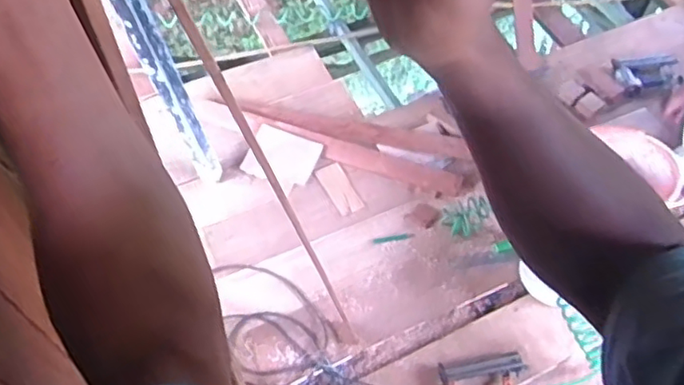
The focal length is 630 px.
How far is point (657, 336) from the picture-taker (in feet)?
1.116

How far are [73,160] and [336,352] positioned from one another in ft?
4.283

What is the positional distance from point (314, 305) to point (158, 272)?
129.9cm

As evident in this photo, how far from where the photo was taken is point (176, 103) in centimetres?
155.0

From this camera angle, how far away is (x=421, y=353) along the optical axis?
59.98 inches

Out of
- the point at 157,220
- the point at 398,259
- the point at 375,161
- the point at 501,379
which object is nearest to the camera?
the point at 157,220

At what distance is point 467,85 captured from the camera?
338 millimetres

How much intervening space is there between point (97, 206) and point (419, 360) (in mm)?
1278

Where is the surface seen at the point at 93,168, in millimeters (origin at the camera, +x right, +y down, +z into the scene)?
(-131, -12, 331)

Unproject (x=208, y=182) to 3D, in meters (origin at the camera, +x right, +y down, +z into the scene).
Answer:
(-0.389, -0.029, 1.832)

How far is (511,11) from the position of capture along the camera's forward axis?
2323 millimetres

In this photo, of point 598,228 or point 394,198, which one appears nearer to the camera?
point 598,228

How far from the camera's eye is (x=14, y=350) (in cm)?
36.2

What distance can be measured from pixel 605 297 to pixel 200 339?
262mm

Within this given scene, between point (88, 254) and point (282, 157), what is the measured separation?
1.578 metres

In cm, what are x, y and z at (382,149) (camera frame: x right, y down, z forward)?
(12.1, -12.8, 187.6)

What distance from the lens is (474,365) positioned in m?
1.469

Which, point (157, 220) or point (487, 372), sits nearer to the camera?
point (157, 220)

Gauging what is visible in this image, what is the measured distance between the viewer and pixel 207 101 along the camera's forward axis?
2090 millimetres

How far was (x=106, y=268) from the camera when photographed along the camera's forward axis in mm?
342

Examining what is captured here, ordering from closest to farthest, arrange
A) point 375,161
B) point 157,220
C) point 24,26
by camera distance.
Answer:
point 24,26, point 157,220, point 375,161

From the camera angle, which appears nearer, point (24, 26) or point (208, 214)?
point (24, 26)

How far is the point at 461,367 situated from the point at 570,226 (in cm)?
115.1
